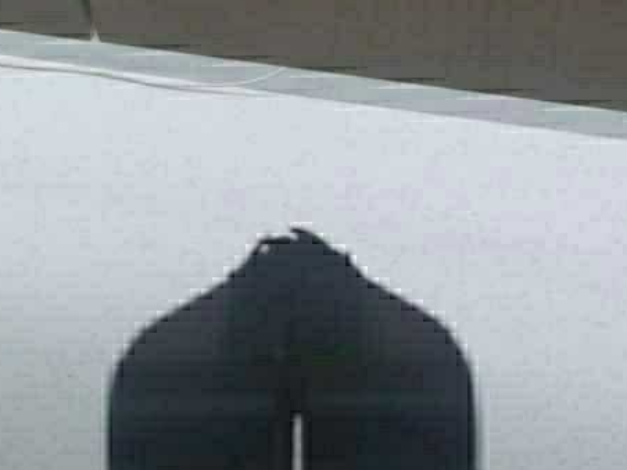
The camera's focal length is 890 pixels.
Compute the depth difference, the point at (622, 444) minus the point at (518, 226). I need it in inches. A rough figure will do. About -4 inches
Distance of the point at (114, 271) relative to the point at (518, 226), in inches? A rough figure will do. About 12 inches
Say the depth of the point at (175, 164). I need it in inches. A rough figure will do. About 28 inches
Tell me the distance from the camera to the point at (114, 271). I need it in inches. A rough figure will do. About 25 inches
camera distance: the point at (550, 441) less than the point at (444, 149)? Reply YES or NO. YES
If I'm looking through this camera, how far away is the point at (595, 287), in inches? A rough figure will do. About 25 inches
